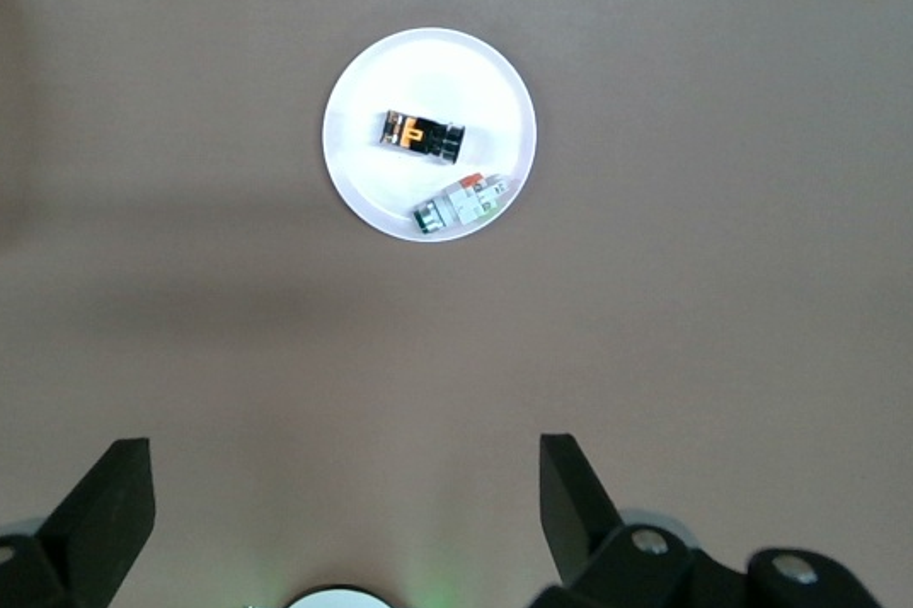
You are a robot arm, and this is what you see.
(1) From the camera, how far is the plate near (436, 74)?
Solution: 22.5 in from the camera.
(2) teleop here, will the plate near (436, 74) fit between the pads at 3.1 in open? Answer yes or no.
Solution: no
